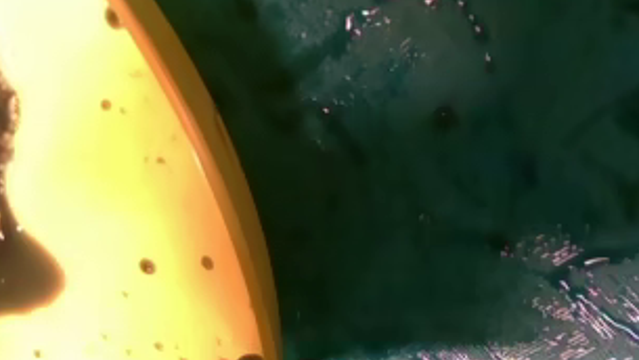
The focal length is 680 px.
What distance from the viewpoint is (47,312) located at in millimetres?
111

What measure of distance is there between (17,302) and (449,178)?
0.244 ft

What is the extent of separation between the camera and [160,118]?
3.59 inches

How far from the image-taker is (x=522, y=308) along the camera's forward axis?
3.62 inches

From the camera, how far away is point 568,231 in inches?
3.38

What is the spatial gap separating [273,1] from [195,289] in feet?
0.144

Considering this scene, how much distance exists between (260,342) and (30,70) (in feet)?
0.168

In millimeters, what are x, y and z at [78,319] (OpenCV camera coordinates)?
(-39, 23, 110)

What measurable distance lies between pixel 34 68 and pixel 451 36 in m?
0.057

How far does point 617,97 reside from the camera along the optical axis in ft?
0.255

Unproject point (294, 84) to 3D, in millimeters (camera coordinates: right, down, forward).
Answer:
(-3, -12, 88)

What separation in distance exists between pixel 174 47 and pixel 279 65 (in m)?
0.014

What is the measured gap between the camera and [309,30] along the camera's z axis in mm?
84

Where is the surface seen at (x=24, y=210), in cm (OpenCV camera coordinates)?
(-4.7, 0.5, 10.4)

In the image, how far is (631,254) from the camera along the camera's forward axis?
0.278ft

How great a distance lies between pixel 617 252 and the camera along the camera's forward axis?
3.35 inches

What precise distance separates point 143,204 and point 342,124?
1.25 inches

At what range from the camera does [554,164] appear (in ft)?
0.272
